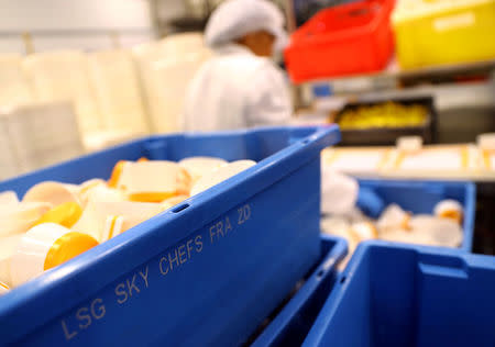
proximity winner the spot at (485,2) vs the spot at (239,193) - the spot at (239,193)
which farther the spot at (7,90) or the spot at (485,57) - the spot at (7,90)
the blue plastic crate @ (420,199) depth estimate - 4.5 ft
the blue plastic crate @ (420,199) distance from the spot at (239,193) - 2.8 ft
